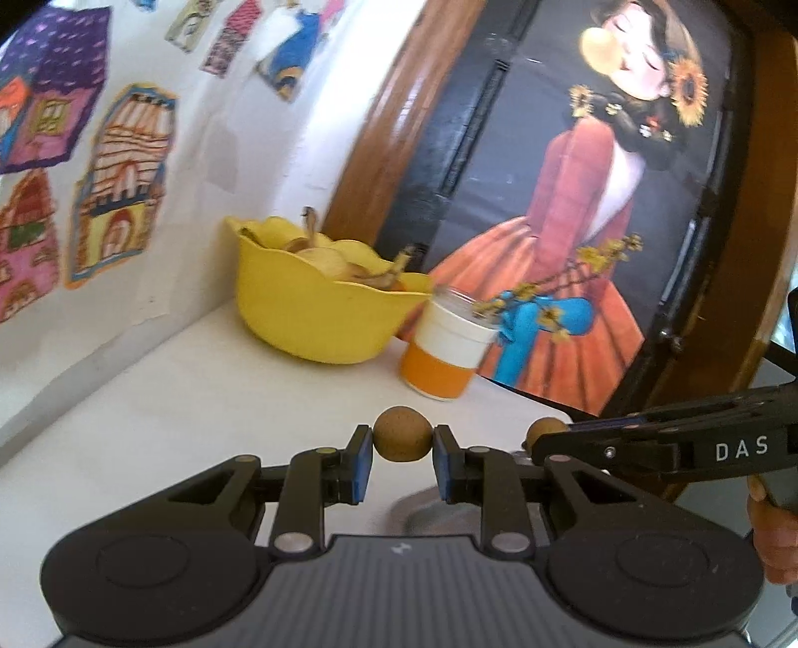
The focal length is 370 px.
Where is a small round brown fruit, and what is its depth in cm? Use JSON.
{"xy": [402, 441], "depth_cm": 14.8}
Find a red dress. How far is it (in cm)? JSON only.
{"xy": [574, 210], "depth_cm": 66.8}
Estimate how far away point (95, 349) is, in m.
0.16
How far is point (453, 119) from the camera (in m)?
0.59
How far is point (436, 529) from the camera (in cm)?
20.2
